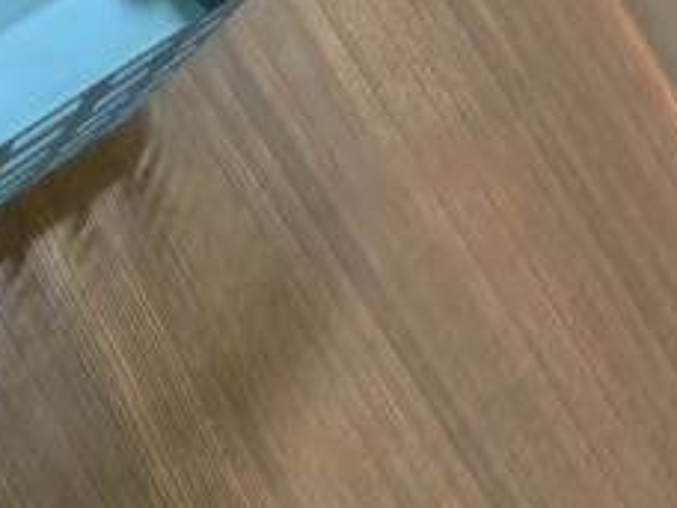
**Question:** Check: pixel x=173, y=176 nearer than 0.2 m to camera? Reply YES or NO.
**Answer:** NO

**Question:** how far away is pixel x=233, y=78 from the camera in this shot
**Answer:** 48.4 cm

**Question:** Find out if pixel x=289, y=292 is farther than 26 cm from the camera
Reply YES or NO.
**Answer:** YES

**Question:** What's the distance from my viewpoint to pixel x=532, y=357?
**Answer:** 51.6 cm

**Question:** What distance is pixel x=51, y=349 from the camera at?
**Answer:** 40.8 cm

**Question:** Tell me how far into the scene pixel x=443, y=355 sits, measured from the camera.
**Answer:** 49.4 cm

